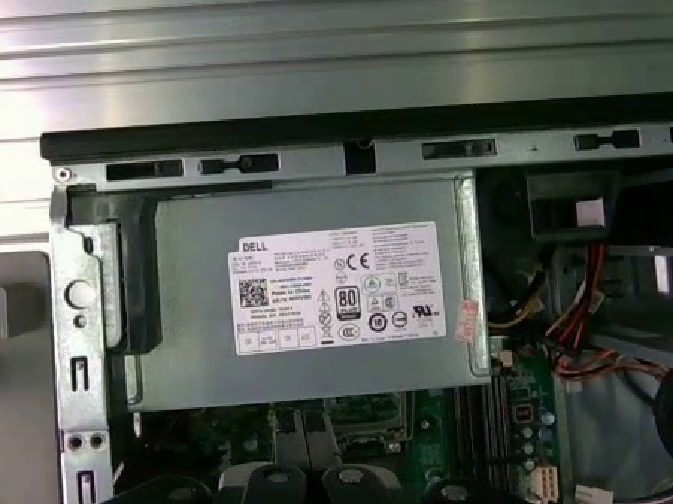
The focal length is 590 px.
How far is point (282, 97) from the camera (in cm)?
38.0
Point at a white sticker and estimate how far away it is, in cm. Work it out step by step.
Pixel: (361, 285)
Edges: (232, 297), (439, 278)
Size in the image = sqrt((439 - 232)^2 + (297 - 278)^2) = 208 px
True size: about 7.6 cm
Distance = focal length * true size / size in the image = 590 * 7.6 / 208 = 21.6 cm
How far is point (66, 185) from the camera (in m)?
0.206
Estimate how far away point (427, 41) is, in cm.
38.4
